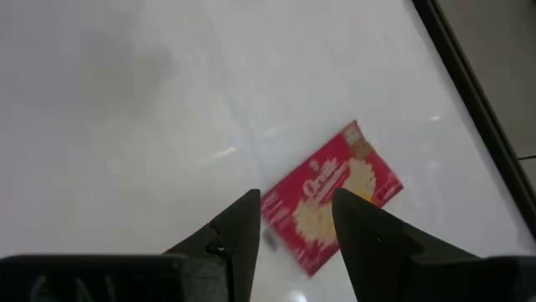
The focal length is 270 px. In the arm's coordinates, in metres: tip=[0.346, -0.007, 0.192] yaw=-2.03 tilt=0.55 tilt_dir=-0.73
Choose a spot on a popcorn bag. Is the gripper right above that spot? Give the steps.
Popcorn bag: pixel (345, 166)
Going straight down, the gripper lands at: (249, 199)
Offset right in the image ≈ 0.111 m
Offset up in the image ≈ 0.038 m
Image right, in the arm's axes = (cos(yaw), sin(yaw)) = (cos(-2.03), sin(-2.03)) = (-0.443, -0.896)
Image up, in the arm's axes = (-sin(yaw), cos(yaw)) = (0.896, -0.443)
Move = offset right * image right + offset up * image up = 0.111 * (-0.443, -0.896) + 0.038 * (0.896, -0.443) = (-0.015, -0.116) m
Target = tip + move = (0.346, -0.007) + (-0.015, -0.116) = (0.331, -0.123) m
Length of the move = sqrt((-0.015)^2 + (-0.116)^2) = 0.117 m
Lined up (within 0.02 m)? 0.117 >= 0.02, so no
